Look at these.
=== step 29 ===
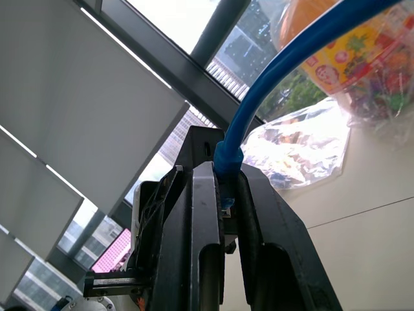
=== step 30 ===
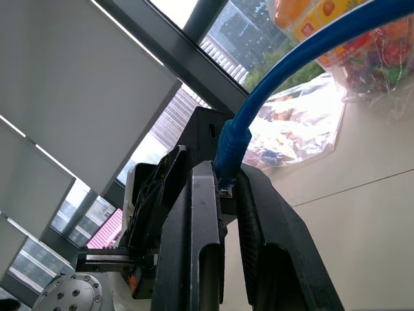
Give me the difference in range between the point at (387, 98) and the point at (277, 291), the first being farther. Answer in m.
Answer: 0.266 m behind.
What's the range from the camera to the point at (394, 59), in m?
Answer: That's 0.315 m.
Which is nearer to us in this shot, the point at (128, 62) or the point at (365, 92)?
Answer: Going with the point at (365, 92).
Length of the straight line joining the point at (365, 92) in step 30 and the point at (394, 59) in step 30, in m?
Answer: Around 0.067 m.
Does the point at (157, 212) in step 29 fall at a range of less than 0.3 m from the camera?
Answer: yes
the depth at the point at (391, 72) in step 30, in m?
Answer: About 0.328 m from the camera.
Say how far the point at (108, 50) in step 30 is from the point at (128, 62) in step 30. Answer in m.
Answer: Roughly 0.102 m.
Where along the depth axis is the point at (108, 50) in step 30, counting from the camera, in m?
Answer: 1.142 m or so.
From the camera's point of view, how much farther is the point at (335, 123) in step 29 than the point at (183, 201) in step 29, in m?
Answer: The point at (335, 123) in step 29 is 0.398 m farther back.
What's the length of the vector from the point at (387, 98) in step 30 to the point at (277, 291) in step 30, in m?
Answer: My estimate is 0.363 m.
